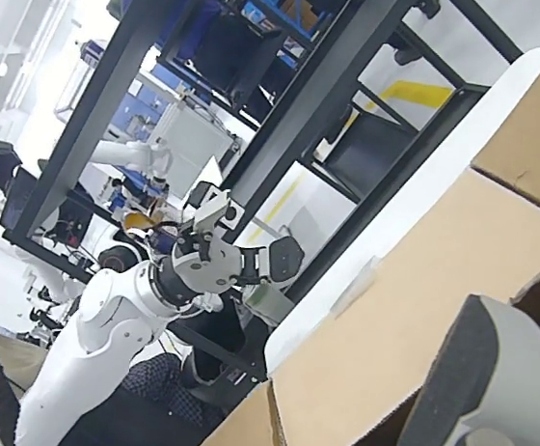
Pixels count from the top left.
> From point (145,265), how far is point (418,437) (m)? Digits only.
0.486
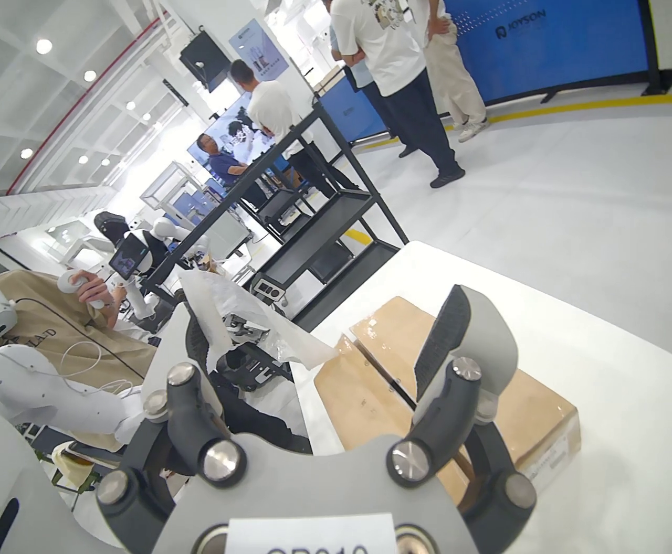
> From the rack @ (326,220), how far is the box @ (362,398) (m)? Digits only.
0.782
